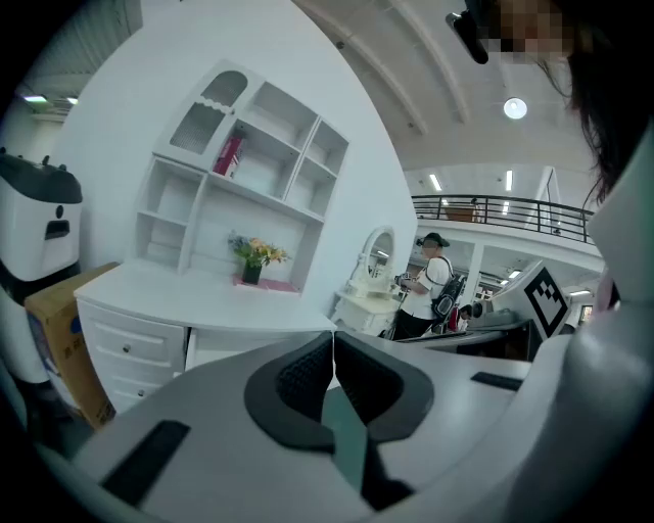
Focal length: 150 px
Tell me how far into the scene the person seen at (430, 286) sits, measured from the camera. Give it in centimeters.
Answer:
124.3
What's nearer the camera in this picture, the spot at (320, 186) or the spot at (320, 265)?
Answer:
spot at (320, 186)
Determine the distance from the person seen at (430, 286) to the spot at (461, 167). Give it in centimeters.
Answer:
478.0
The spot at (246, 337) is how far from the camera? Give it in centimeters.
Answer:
55.8
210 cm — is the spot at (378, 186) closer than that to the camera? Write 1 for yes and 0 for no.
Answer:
1
